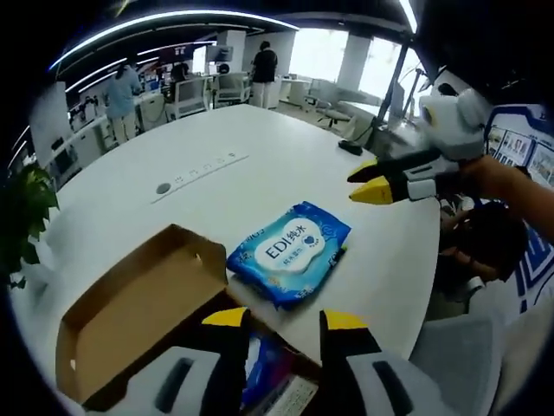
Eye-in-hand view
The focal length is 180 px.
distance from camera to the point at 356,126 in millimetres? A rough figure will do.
1832 mm
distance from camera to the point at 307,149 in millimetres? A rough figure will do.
558 mm
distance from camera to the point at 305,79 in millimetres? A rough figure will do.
3443 mm
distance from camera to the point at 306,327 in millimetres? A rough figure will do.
222 mm
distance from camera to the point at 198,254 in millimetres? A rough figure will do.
203 mm
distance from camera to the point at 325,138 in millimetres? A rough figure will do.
660 mm
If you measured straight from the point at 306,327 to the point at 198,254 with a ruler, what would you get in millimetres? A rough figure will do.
171 mm
